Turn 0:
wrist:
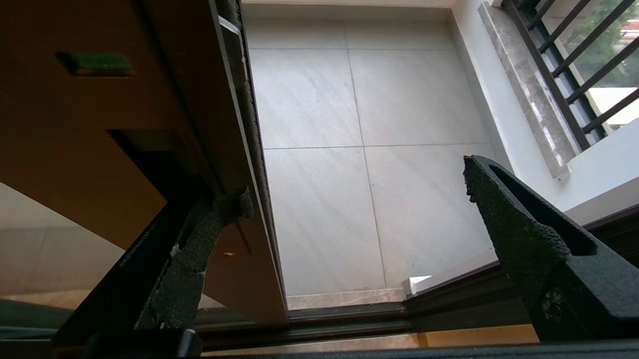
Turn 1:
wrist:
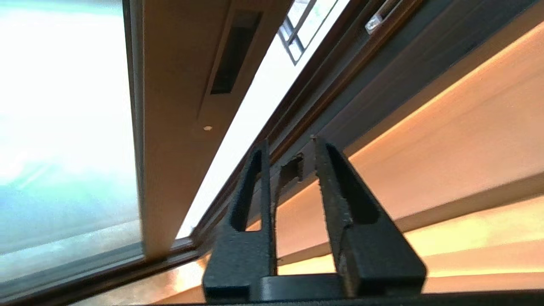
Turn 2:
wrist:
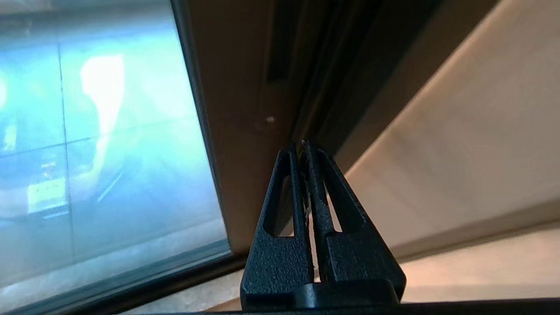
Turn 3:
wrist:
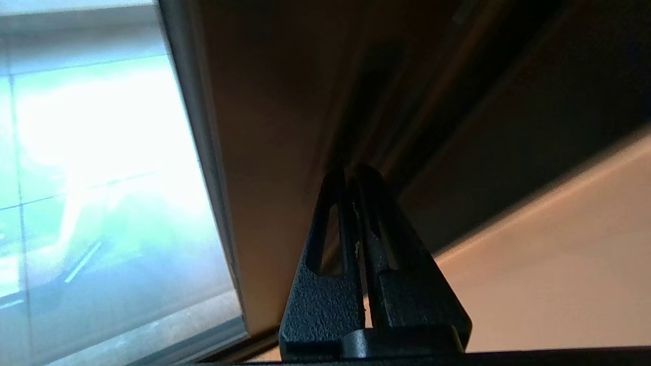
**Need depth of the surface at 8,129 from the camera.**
3.9 ft

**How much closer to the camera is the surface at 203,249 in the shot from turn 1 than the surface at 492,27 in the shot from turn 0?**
0.9 ft

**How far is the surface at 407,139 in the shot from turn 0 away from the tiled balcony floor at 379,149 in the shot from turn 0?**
0.5 ft

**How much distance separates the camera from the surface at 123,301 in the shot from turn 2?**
3.3 ft

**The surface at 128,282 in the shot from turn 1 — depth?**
3.3 ft

